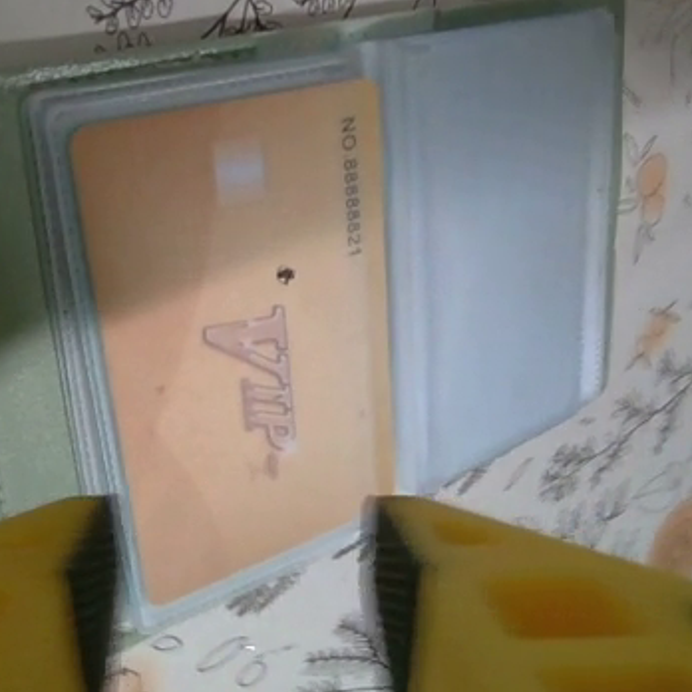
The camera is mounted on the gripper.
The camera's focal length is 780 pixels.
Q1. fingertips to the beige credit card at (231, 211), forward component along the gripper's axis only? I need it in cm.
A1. ~5.0 cm

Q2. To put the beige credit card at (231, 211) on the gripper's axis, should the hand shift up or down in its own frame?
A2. Up

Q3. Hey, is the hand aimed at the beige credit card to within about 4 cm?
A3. Yes

